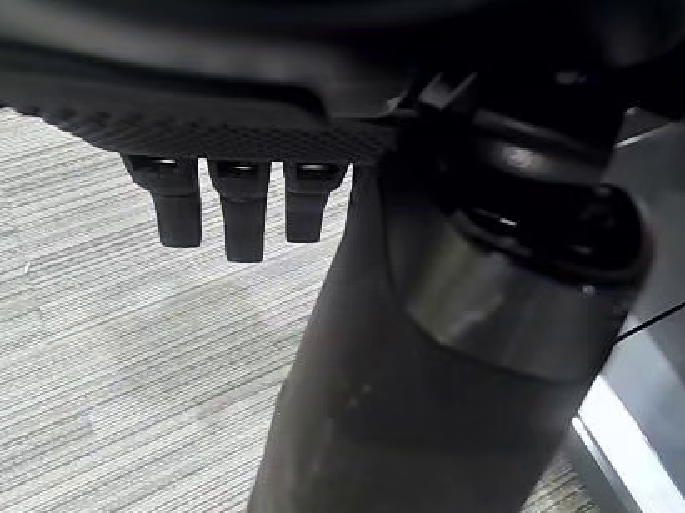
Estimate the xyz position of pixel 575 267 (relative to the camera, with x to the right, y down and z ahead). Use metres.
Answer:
(0.029, 0.001, 0.065)

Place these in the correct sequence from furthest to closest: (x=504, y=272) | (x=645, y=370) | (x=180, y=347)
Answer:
(x=180, y=347) → (x=645, y=370) → (x=504, y=272)

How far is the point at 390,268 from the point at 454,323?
0.036 ft

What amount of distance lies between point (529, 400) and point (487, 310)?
0.014 meters

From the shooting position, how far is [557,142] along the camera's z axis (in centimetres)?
6.5

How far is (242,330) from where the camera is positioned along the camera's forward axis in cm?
54.3

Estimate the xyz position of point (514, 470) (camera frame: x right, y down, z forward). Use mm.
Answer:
(24, 30, 73)

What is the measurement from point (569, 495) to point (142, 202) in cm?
56.2

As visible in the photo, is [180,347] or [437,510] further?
[180,347]

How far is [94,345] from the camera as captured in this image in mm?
511

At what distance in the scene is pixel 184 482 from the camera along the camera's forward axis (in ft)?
1.568

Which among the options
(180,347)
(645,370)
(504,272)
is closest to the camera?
(504,272)

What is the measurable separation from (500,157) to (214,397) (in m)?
0.497

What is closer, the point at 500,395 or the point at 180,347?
the point at 500,395

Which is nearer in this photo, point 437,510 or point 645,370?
point 437,510

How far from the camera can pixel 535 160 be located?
2.58 inches

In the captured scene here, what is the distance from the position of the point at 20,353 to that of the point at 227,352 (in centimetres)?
21.0

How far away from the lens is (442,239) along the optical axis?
0.213ft

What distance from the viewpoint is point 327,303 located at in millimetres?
81

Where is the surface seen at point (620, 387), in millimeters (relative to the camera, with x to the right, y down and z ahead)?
(229, 108, 439)

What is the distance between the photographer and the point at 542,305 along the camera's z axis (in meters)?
0.063

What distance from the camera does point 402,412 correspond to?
0.070m

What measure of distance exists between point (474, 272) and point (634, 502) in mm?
523
